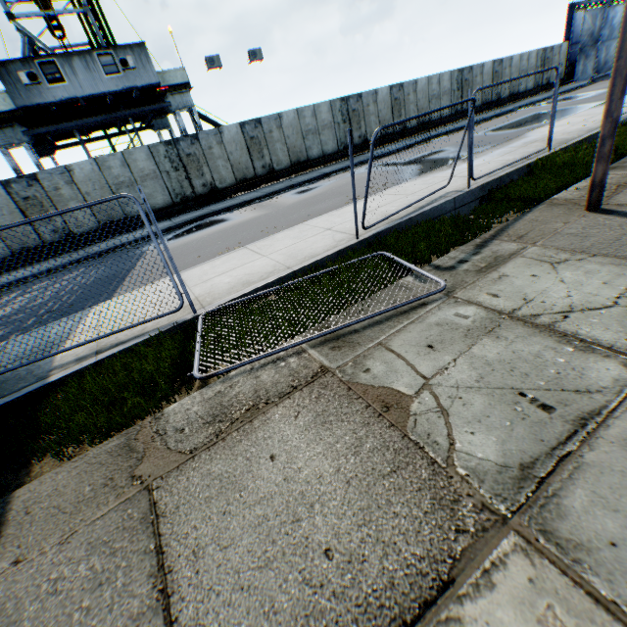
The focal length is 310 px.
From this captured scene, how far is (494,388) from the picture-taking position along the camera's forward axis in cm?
280

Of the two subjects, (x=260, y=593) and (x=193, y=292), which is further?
(x=193, y=292)

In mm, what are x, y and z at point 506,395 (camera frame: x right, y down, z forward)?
(1668, 709, 2717)

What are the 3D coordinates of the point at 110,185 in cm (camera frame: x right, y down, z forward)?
(-979, -616, 1510)

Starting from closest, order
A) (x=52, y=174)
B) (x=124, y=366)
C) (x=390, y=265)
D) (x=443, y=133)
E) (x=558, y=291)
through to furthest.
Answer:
(x=558, y=291), (x=124, y=366), (x=390, y=265), (x=52, y=174), (x=443, y=133)

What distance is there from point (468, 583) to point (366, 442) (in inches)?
42.2

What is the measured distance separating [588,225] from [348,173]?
13.3m

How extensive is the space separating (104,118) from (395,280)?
2122 centimetres

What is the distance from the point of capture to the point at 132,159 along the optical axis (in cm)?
1521

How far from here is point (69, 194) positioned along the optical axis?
14438 millimetres

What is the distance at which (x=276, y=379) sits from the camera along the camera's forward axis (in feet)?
11.8

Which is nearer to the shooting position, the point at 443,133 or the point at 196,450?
the point at 196,450

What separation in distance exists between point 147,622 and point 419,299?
13.0ft

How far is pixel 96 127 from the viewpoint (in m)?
23.8

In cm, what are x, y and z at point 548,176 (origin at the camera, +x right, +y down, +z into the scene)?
(571, -332, 762)

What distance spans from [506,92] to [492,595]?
3581 centimetres

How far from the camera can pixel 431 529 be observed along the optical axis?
2008mm

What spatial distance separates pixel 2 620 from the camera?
214cm

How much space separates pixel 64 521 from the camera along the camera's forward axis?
2676 millimetres

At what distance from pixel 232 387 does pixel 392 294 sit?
8.44 feet

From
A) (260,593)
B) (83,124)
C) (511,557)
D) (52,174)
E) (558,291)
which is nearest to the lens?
(511,557)

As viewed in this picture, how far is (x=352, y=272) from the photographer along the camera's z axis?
5.43 m

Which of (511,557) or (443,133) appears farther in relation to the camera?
(443,133)
